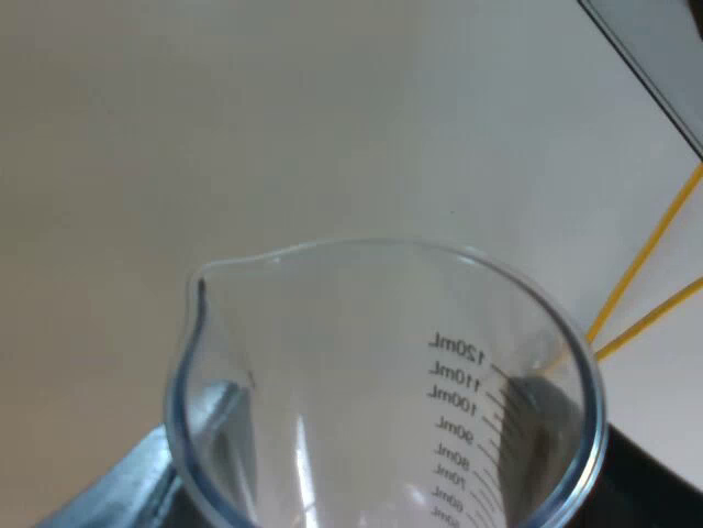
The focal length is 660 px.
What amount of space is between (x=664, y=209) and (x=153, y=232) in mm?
551

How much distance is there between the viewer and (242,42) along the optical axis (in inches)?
26.21

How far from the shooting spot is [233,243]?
694 mm

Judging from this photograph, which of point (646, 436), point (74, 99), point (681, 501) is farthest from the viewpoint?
point (646, 436)

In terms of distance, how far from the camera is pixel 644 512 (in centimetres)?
7.3

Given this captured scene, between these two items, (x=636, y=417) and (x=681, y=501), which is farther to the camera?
(x=636, y=417)

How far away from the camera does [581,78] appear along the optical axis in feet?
2.34

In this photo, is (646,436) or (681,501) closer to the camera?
(681,501)

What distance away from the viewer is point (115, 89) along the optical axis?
65.9 centimetres

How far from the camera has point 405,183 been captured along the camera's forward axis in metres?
0.71

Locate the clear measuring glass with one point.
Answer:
(385, 374)

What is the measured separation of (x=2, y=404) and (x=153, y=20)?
0.42m

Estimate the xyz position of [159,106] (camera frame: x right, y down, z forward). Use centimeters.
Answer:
(-19.9, -17.3, 66.6)

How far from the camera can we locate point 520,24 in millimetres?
699

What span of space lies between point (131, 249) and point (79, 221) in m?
0.06

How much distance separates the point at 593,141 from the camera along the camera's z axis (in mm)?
724

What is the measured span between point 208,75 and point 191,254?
7.10 inches

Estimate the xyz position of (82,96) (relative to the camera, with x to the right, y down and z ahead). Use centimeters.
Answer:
(-27.1, -18.0, 65.7)
